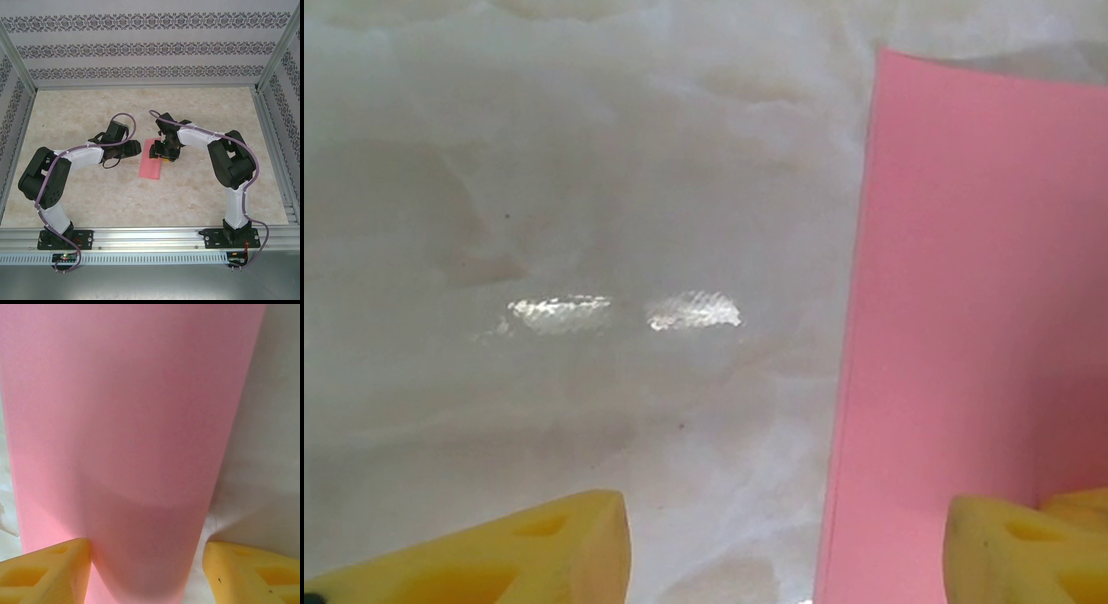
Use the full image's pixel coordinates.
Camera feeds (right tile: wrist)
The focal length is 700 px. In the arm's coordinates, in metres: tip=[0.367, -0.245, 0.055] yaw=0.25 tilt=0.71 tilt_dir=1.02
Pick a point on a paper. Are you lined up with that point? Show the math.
Paper: at (1025, 321)
Where the gripper would land if lowered straight down: (676, 463)
Gap right in the picture ≈ 0.086 m
Gap up in the picture ≈ 0.025 m
Picture right, in the arm's axes = (cos(yaw), sin(yaw)) = (cos(0.25), sin(0.25)) = (0.969, 0.247)
Picture up, in the arm's axes = (-sin(yaw), cos(yaw)) = (-0.247, 0.969)
Move = gap right · picture right + gap up · picture up = 0.086 · (0.969, 0.247) + 0.025 · (-0.247, 0.969) = (0.077, 0.045) m
Goal = tip + move = (0.367, -0.245) + (0.077, 0.045) = (0.444, -0.200) m
Distance to move = √(0.077² + 0.045²) = 0.089 m
Lined up (within 0.02 m)? 0.089 ≥ 0.02, so no
